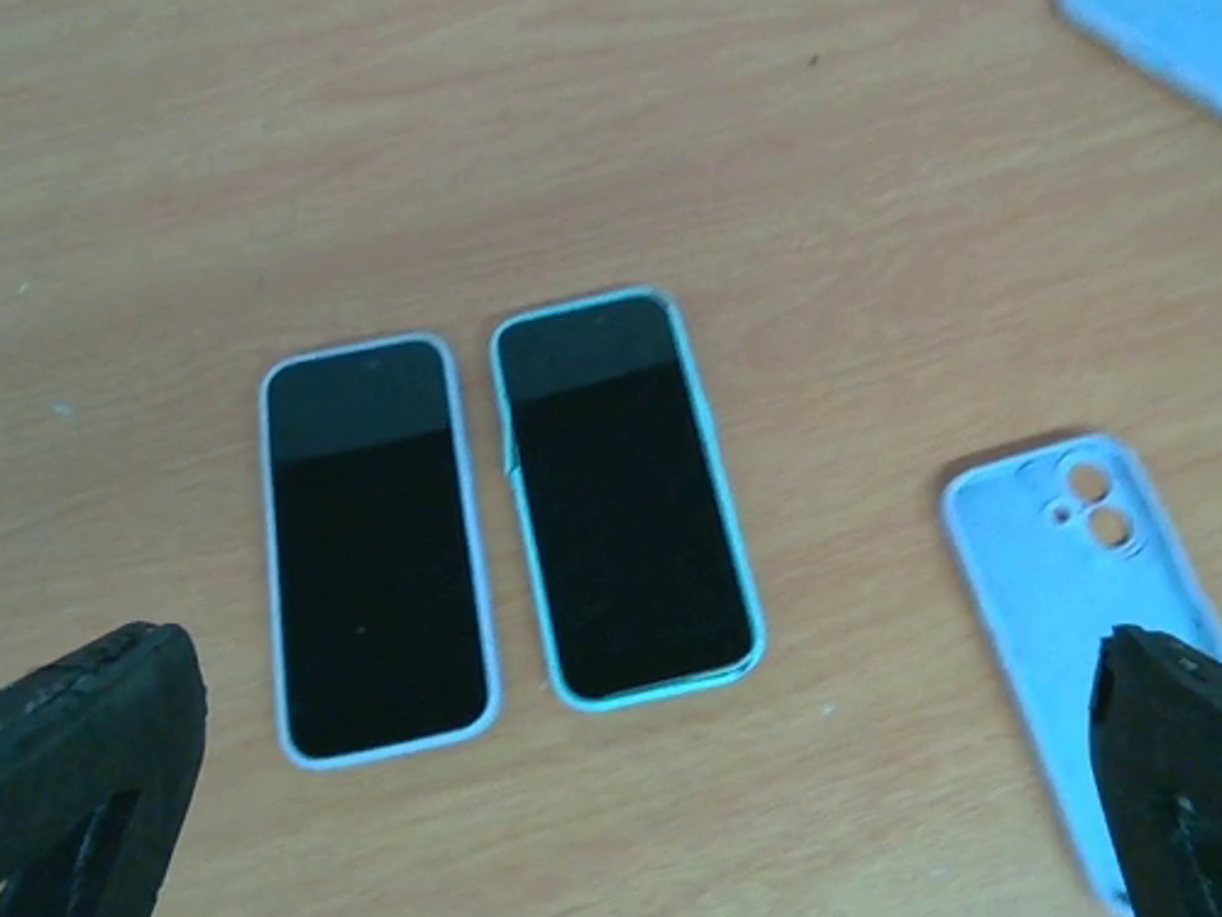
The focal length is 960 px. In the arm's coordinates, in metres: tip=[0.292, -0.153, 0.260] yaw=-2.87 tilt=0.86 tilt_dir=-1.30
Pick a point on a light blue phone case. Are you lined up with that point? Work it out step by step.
Light blue phone case: at (1052, 592)
Going straight down, the gripper lands at: (643, 734)
Offset right in the picture ≈ 0.148 m
Offset up in the picture ≈ 0.050 m
Picture right, in the arm's axes = (cos(yaw), sin(yaw)) = (cos(-2.87), sin(-2.87)) = (-0.963, -0.268)
Picture up, in the arm's axes = (-sin(yaw), cos(yaw)) = (0.268, -0.963)
Move = offset right × picture right + offset up × picture up = 0.148 × (-0.963, -0.268) + 0.050 × (0.268, -0.963) = (-0.129, -0.088) m
Target = tip + move = (0.292, -0.153) + (-0.129, -0.088) = (0.163, -0.241) m
Length of the move = √((-0.129)² + (-0.088)²) = 0.156 m
Lined up (within 0.02 m)? 0.156 ≥ 0.02, so no
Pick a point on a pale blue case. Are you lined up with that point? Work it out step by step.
Pale blue case: at (731, 673)
Going straight down, the gripper lands at: (643, 734)
Offset right in the picture ≈ 0.030 m
Offset up in the picture ≈ 0.020 m
Picture right, in the arm's axes = (cos(yaw), sin(yaw)) = (cos(-2.87), sin(-2.87)) = (-0.963, -0.268)
Picture up, in the arm's axes = (-sin(yaw), cos(yaw)) = (0.268, -0.963)
Move = offset right × picture right + offset up × picture up = 0.030 × (-0.963, -0.268) + 0.020 × (0.268, -0.963) = (-0.024, -0.027) m
Target = tip + move = (0.292, -0.153) + (-0.024, -0.027) = (0.268, -0.180) m
Length of the move = √((-0.024)² + (-0.027)²) = 0.036 m
Lined up (within 0.02 m)? 0.036 ≥ 0.02, so no
